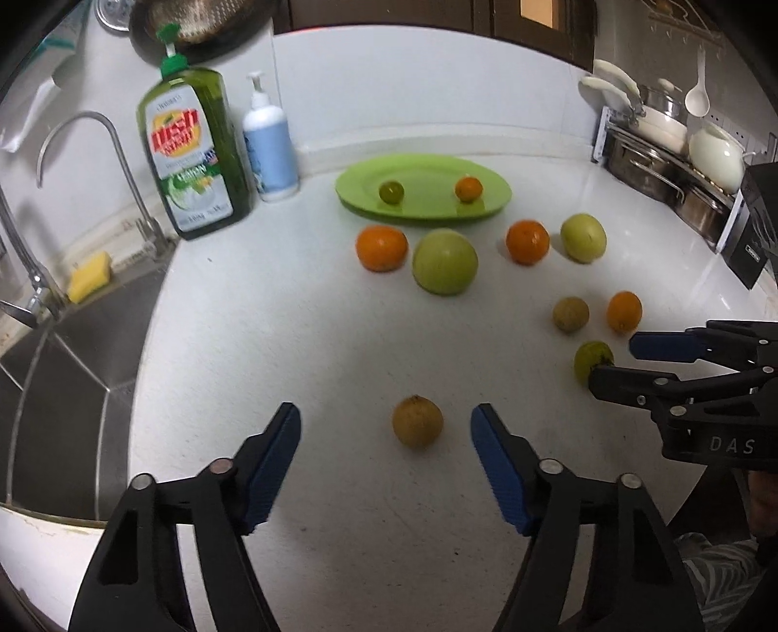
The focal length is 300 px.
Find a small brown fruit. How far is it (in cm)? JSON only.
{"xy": [417, 421], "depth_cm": 13.8}
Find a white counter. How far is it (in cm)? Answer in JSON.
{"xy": [292, 341], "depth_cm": 20.3}
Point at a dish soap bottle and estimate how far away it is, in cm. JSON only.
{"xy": [195, 151], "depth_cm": 23.9}
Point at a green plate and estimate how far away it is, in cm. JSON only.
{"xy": [491, 195], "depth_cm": 32.0}
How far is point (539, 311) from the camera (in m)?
0.21
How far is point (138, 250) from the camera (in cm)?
33.5
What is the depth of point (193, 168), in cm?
25.2
